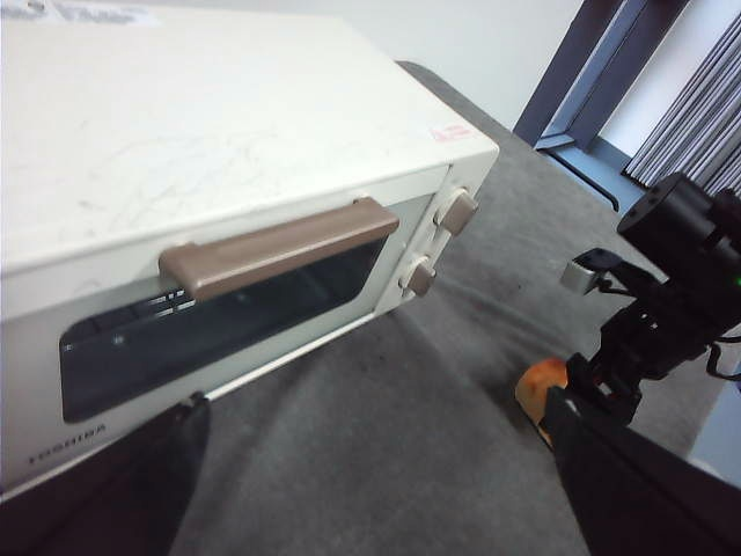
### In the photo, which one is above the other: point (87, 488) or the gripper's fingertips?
the gripper's fingertips

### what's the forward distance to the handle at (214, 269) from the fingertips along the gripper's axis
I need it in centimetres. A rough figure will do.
approximately 12 centimetres

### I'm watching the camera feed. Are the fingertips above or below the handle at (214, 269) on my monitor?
below

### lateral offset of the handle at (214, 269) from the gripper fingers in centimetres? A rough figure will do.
left by 7 centimetres

